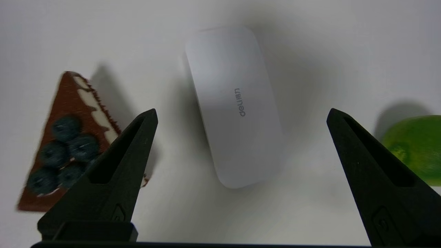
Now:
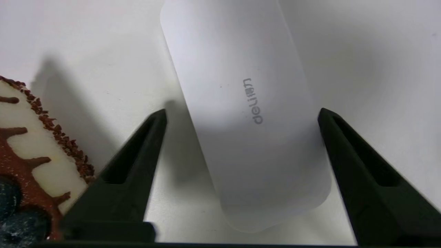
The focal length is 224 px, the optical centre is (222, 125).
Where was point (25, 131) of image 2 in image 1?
[96, 110]
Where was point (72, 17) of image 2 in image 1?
[121, 39]
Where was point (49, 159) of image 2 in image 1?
[108, 129]
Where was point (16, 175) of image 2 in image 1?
[97, 133]
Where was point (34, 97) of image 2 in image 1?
[94, 90]
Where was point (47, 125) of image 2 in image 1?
[102, 109]
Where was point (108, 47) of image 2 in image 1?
[144, 61]
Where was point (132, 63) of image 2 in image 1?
[159, 73]
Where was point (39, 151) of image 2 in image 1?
[106, 122]
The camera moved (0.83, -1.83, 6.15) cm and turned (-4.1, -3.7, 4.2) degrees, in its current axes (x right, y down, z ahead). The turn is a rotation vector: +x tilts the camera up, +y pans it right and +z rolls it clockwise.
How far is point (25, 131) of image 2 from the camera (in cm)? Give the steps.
Match in image 1: (96, 110)
Lens distortion: small
Without the rotation = (96, 110) rotated by (4.1, 3.7, -4.2) degrees = (112, 103)
Shift in x = 112 − 25 = 87 px
Pixels from centre = 112 − 222 = -110 px
Depth = (focal length × move right − pixels from centre × move ahead) / shift = (224 × 0.83 − (-110) × 6.15) / 87 = (185.92 − (-676.5)) / 87 = 862.42 / 87 = 9.9 cm
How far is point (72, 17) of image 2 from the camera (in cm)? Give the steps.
Match in image 1: (121, 39)
Lens distortion: small
Without the rotation = (121, 39) rotated by (4.1, 3.7, -4.2) degrees = (129, 30)
Shift in x = 129 − 72 = 57 px
Pixels from centre = 129 − 222 = -93 px
Depth = (focal length × move right − pixels from centre × move ahead) / shift = (224 × 0.83 − (-93) × 6.15) / 57 = (185.92 − (-571.95)) / 57 = 757.87 / 57 = 13.3 cm
